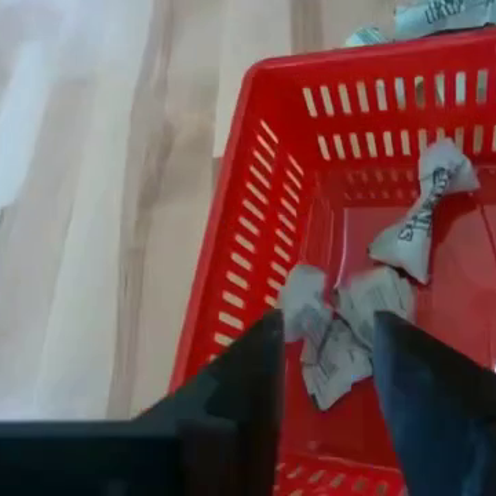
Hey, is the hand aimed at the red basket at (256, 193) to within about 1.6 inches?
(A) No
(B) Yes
B

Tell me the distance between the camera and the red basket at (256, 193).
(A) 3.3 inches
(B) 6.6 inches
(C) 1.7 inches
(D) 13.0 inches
B

